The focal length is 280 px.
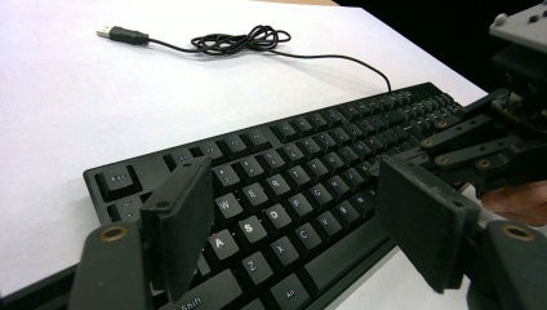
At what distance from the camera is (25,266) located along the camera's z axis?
13.1cm

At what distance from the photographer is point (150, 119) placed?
0.218m

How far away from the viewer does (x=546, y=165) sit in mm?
165

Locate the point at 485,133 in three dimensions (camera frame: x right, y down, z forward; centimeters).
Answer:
(14.7, -1.5, 19.2)

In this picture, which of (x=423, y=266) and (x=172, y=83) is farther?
(x=172, y=83)

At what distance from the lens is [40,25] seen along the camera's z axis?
255 mm

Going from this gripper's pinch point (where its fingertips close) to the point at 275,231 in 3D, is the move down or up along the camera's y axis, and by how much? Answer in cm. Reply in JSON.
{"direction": "down", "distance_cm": 3.7}

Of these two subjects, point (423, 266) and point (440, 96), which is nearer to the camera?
point (423, 266)

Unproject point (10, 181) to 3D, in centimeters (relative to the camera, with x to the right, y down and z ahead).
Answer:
(-14.6, 1.5, 15.5)

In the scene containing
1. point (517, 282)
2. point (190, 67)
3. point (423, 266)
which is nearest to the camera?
point (517, 282)

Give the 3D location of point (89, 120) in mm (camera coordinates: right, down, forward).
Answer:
(-132, -25, 200)

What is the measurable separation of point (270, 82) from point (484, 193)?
21.7cm

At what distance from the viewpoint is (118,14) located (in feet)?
1.012

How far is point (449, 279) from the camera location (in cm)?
7.0

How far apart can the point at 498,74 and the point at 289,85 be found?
0.188 metres

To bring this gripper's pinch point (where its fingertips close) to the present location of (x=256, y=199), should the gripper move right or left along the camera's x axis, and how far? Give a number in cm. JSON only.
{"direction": "left", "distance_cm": 2.0}

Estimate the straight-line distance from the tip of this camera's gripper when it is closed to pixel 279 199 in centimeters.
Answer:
7.1

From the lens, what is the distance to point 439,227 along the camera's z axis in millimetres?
71

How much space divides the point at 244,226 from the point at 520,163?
166 mm

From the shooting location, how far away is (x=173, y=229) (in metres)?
0.068

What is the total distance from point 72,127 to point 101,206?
83 mm

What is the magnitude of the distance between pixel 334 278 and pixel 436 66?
1.658 feet

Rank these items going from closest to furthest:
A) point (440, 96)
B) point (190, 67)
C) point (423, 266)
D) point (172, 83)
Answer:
1. point (423, 266)
2. point (172, 83)
3. point (190, 67)
4. point (440, 96)

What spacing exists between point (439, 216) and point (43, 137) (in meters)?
0.222

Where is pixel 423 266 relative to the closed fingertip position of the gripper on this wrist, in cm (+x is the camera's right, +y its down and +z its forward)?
(3.2, 2.4, -3.6)

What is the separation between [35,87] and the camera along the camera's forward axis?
20.5cm

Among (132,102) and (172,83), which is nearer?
(132,102)
